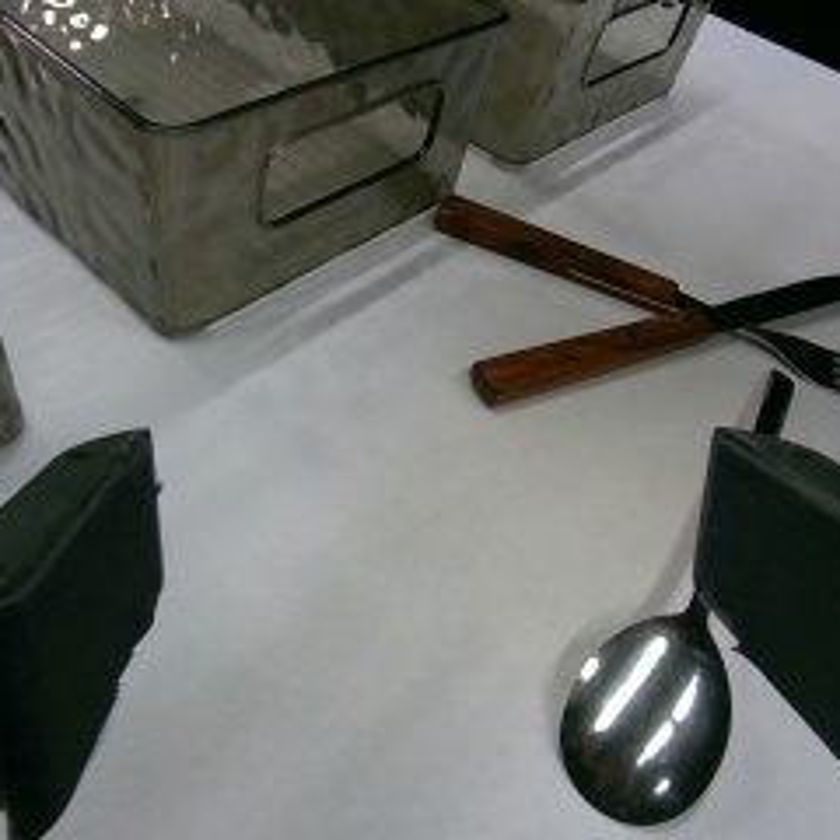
The estimated width of the spoon is 4.6cm.
The range from the camera to the spoon is 18.8cm.
The z-distance from the camera to the wooden handle @ (x=516, y=376) is 24.9cm.
